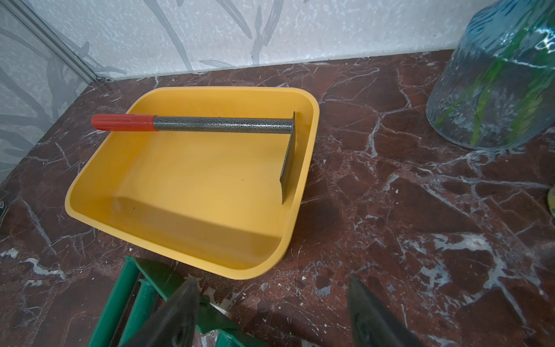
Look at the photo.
- How much should the hand move in the plane at right angles to the fingers to point right at the red grip at (x=105, y=122)? A rough figure will do. Write numbers in words.
- Eleven inches left; one inch up.
- Where is the shallow yellow plastic storage box at (x=182, y=193) left-right relative to the gripper fingers, and how far? A rough figure will do. Write numbers in words.
- Six inches left.
- Along the gripper's pointing direction, how far is the fingertip plane from the shallow yellow plastic storage box at (x=182, y=193)? A rough figure will do. Write numbers in words.
- Nine inches.
- Looking down the gripper's axis, how far ahead of the tips is the red grip at (x=105, y=122)? A rough figure will do. Write numbers in words.
- Ten inches.
